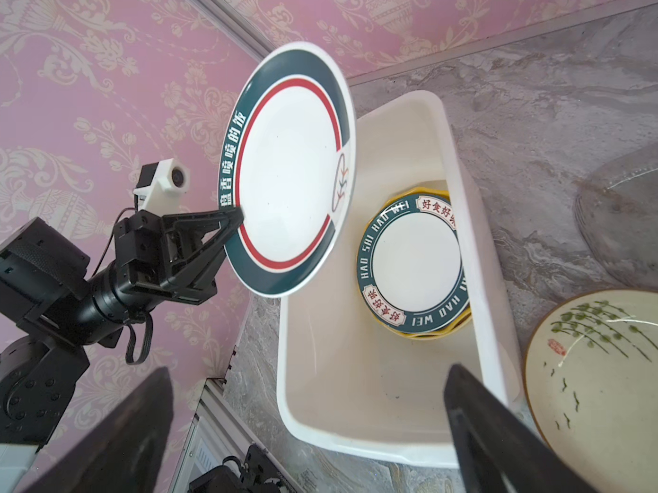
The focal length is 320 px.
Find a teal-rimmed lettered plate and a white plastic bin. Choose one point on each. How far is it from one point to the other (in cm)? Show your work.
Teal-rimmed lettered plate: at (286, 165), depth ~ 26.3 cm
White plastic bin: at (362, 381), depth ~ 44.2 cm
Gap across the image ~ 27.8 cm
Depth gap = 44.2 - 26.3 = 17.9 cm
Total distance = sqrt(gap across the image**2 + depth gap**2) = sqrt(27.8**2 + 17.9**2) = 33.1 cm
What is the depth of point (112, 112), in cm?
59.2
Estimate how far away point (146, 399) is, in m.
0.085
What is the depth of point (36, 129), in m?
0.523
